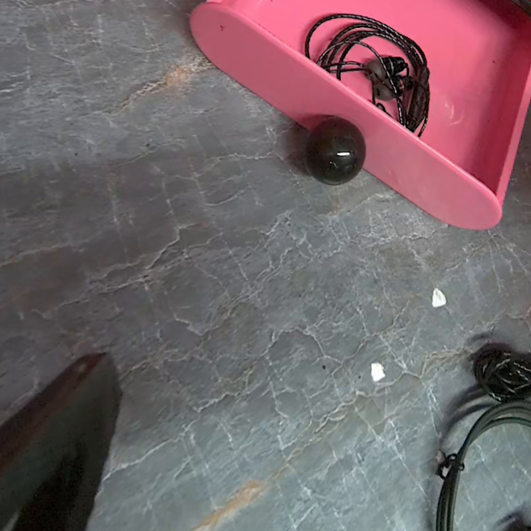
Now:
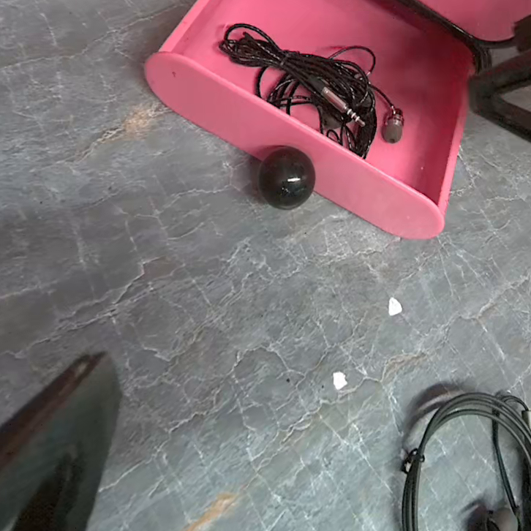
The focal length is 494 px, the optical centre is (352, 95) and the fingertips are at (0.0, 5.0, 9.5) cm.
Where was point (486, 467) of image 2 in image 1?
[526, 478]
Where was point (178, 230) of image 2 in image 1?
[217, 196]
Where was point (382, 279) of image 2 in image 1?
[426, 267]
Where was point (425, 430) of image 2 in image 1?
[466, 435]
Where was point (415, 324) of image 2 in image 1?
[459, 319]
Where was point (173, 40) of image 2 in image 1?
out of view
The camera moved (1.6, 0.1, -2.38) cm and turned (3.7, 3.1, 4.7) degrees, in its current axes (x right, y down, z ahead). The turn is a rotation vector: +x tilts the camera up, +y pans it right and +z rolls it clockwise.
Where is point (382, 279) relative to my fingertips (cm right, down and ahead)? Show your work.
In image 1: (426, 267)
Lens distortion: small
Without the rotation = (426, 267) rotated by (-3.7, -3.1, -4.7) degrees = (416, 296)
Disparity in x = 416 - 382 = 34 px
Pixels from centre = 416 - 352 = 64 px
Depth = (focal length * move right - pixels from centre * move ahead) / disparity = (494 * 1.6 - 64 * (-2.38)) / 34 = (790.4 - (-152.32)) / 34 = 942.72 / 34 = 27.7 cm
Right of the camera: about 1.7 cm
Down from the camera: about 9.7 cm
From the fingertips = (right, down, depth) - fingertips = (1.7, 9.7, 27.7) - (0.0, 5.0, 9.5) = (1.7, 4.7, 18.2) cm
Is that point where the fingertips would close? no
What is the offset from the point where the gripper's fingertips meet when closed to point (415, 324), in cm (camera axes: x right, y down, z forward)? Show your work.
In image 1: (459, 319)
Lens distortion: small
Without the rotation = (459, 319) rotated by (-3.7, -3.1, -4.7) degrees = (454, 347)
Disparity in x = 454 - 415 = 39 px
Pixels from centre = 454 - 352 = 102 px
Depth = (focal length * move right - pixels from centre * move ahead) / disparity = (494 * 1.6 - 102 * (-2.38)) / 39 = (790.4 - (-242.76)) / 39 = 1033.16 / 39 = 26.5 cm
Right of the camera: about 3.4 cm
Down from the camera: about 11.5 cm
From the fingertips = (right, down, depth) - fingertips = (3.4, 11.5, 26.5) - (0.0, 5.0, 9.5) = (3.4, 6.5, 17.0) cm
Is that point where the fingertips would close? no
